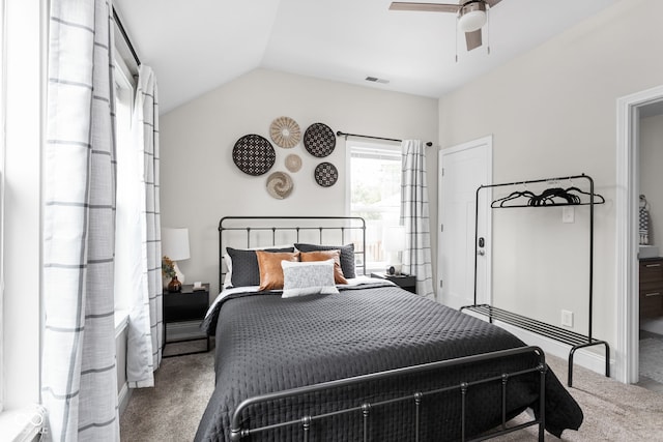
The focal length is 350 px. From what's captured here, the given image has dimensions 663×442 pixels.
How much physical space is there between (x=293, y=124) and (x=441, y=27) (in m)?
1.77

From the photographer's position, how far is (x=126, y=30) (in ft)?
6.95

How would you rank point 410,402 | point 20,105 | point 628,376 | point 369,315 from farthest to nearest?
point 628,376, point 369,315, point 410,402, point 20,105

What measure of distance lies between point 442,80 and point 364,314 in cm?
313

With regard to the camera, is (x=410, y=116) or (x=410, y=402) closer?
(x=410, y=402)

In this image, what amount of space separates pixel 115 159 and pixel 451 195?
3891 mm

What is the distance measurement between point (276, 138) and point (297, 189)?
618mm

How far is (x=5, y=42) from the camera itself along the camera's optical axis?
3.68 ft

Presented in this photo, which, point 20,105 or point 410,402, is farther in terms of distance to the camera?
point 410,402

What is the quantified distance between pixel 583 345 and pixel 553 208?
3.97 ft

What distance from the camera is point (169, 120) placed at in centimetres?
357

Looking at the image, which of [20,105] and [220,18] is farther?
[220,18]

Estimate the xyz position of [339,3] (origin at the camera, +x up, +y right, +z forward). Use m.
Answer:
(1.65, 0.06, 2.68)

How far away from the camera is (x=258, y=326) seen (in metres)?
2.00

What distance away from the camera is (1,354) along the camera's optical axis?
1122 millimetres

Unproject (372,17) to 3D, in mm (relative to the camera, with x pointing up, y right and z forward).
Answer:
(1651, 331, 2852)

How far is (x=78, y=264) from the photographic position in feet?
3.74

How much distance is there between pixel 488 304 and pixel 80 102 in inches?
157

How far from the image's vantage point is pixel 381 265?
4453 mm

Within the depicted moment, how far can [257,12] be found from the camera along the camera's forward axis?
2.67m

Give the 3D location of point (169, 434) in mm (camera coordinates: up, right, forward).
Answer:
(-1229, -933, 2029)

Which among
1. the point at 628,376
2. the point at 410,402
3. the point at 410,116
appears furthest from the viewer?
the point at 410,116

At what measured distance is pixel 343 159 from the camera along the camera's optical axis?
13.9 feet
